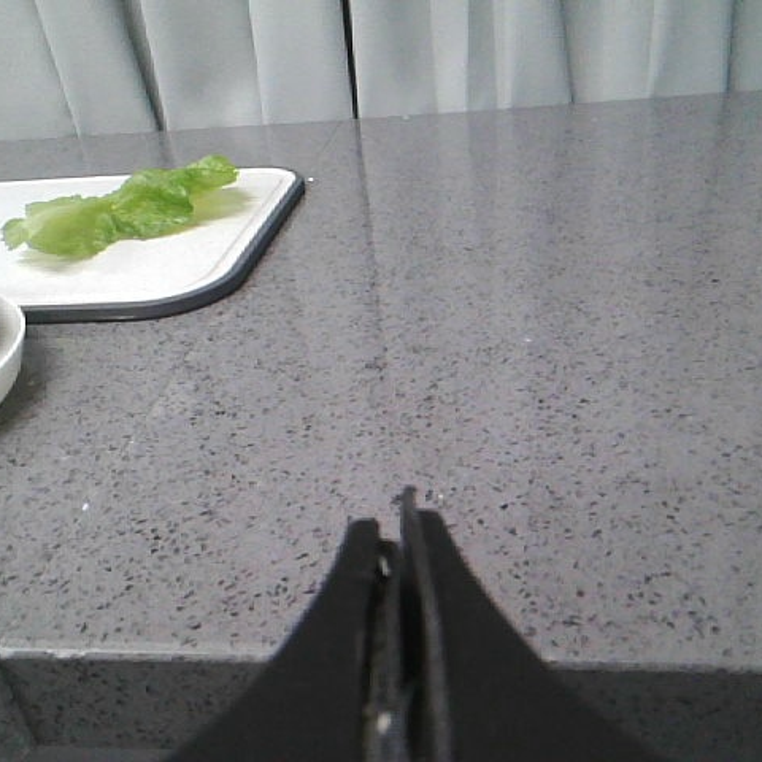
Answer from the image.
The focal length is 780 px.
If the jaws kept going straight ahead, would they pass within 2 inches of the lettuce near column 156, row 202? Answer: No
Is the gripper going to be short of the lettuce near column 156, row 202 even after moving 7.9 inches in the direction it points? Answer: Yes
